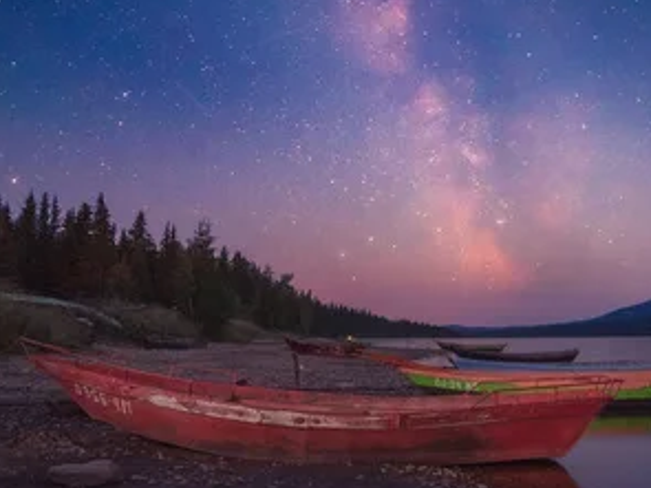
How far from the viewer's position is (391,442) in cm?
1242

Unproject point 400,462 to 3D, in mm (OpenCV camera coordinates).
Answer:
(1556, 4428, 12672)

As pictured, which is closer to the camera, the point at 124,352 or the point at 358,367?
the point at 124,352

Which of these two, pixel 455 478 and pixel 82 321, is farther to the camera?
pixel 82 321

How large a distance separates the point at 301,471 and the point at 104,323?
3213 centimetres

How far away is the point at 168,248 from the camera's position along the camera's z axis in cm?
7939

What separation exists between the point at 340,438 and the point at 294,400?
1.84 m

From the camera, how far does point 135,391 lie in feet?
43.1

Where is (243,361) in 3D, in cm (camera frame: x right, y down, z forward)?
(-456, 685, 3758)

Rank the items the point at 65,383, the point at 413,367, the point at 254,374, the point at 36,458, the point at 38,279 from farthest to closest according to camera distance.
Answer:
the point at 38,279 > the point at 254,374 > the point at 413,367 > the point at 65,383 > the point at 36,458

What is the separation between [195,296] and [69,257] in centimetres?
1255

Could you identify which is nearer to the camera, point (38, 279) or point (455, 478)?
point (455, 478)

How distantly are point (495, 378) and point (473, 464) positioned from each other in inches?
419

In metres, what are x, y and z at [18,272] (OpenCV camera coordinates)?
(-27.80, 2.73, 61.94)

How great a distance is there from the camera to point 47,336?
2778cm

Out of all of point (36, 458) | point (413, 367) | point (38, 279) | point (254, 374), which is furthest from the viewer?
point (38, 279)

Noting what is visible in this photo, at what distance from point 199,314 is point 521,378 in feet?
147

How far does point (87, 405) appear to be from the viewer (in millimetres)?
14053

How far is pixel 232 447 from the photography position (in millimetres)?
12668

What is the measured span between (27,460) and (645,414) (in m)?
21.8

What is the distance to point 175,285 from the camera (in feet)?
227

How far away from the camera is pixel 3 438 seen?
12.9m

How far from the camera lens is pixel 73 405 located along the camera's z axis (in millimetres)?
16411
